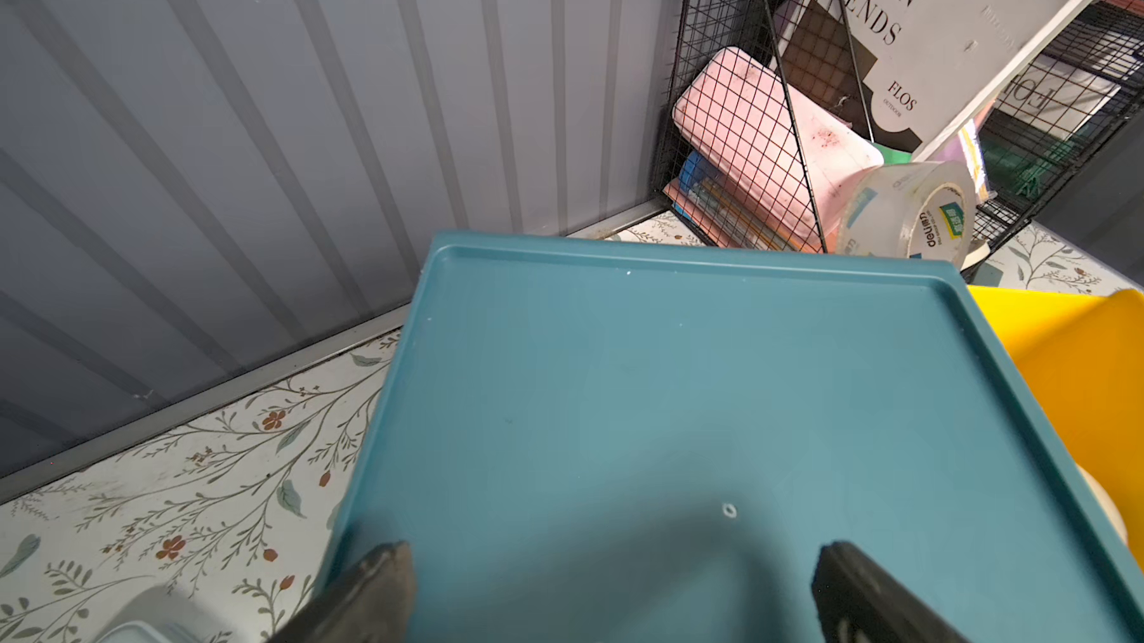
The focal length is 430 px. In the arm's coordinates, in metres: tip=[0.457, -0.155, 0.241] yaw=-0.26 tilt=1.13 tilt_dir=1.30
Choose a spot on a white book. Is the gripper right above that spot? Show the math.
White book: at (953, 12)
Spot straight below the gripper: (607, 568)
Gap right in the image: about 0.238 m
Gap up in the image: about 0.316 m
Image right, in the arm's axes = (cos(yaw), sin(yaw)) = (cos(-0.26), sin(-0.26)) = (0.966, -0.257)
Image up, in the arm's axes = (-sin(yaw), cos(yaw)) = (0.257, 0.966)
Move = gap right * image right + gap up * image up = 0.238 * (0.966, -0.257) + 0.316 * (0.257, 0.966) = (0.311, 0.244) m
Target = tip + move = (0.457, -0.155) + (0.311, 0.244) = (0.768, 0.089) m
Distance to move = sqrt(0.311^2 + 0.244^2) = 0.395 m
Lined up (within 0.02 m)? 0.395 >= 0.02, so no
